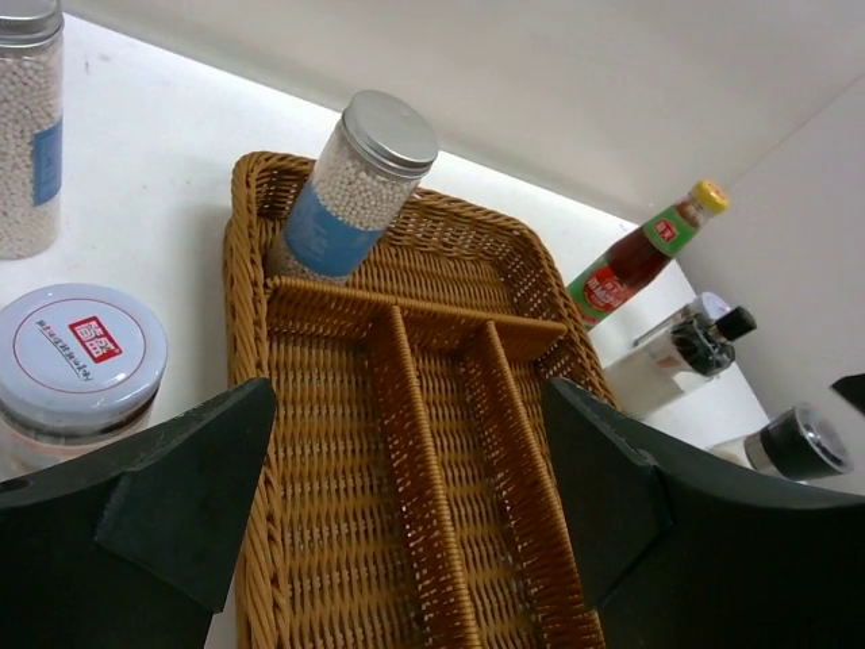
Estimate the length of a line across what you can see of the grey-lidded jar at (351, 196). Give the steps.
Physical size ≈ 5.5 cm
Opposite edges: (311, 175), (392, 218)
Size in pixels = √((392 - 311)² + (218 - 175)²) = 92 px
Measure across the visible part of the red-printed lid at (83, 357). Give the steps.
Physical size ≈ 6.2 cm
Opposite edges: (83, 284), (83, 433)
Size in pixels = 433 - 284 = 149 px
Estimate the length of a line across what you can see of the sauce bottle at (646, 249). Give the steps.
Physical size ≈ 4.4 cm
Opposite edges: (632, 232), (662, 268)
Size in pixels = √((662 - 632)² + (268 - 232)²) = 47 px
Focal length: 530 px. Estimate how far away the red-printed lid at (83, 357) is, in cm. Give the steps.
Distance = focal length × physical size / size in pixels = 530 × 6.2 / 149 = 22.1 cm
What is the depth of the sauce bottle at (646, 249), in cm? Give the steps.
Distance = focal length × physical size / size in pixels = 530 × 4.4 / 47 = 49.6 cm
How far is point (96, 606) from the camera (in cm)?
7.3
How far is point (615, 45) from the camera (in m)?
0.598
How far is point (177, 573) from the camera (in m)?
0.094
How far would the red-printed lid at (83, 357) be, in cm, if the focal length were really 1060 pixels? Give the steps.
Distance = focal length × physical size / size in pixels = 1060 × 6.2 / 149 = 44.1 cm
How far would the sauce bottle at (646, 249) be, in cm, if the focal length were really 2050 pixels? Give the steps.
Distance = focal length × physical size / size in pixels = 2050 × 4.4 / 47 = 191.9 cm
